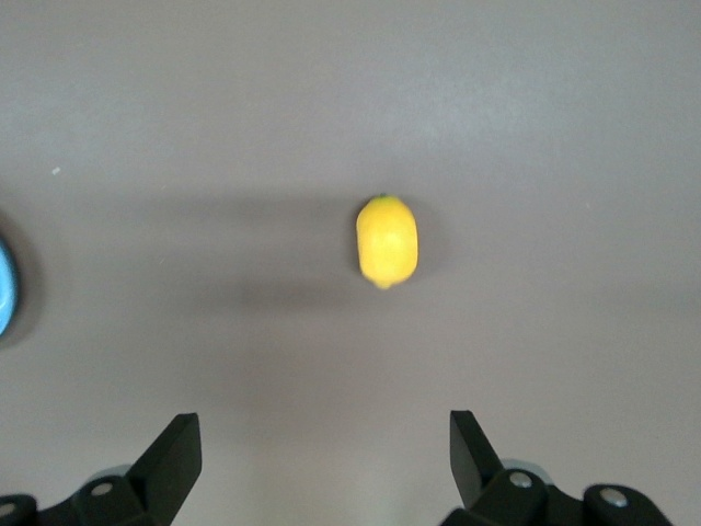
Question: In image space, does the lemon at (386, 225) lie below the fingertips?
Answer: no

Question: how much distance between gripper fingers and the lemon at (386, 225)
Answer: approximately 25.1 centimeters

